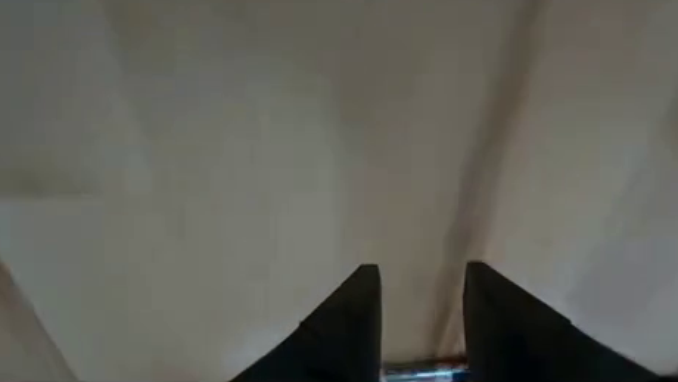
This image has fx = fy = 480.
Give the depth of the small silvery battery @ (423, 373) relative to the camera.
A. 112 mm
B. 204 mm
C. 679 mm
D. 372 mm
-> B. 204 mm
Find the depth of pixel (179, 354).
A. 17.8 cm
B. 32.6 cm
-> A. 17.8 cm
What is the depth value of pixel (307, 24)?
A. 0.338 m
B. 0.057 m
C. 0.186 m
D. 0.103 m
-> D. 0.103 m
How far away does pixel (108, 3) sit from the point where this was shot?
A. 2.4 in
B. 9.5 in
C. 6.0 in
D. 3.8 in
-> D. 3.8 in
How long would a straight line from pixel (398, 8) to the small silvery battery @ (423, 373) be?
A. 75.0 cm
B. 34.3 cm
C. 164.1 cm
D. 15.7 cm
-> D. 15.7 cm
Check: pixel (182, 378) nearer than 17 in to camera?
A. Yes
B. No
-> A. Yes
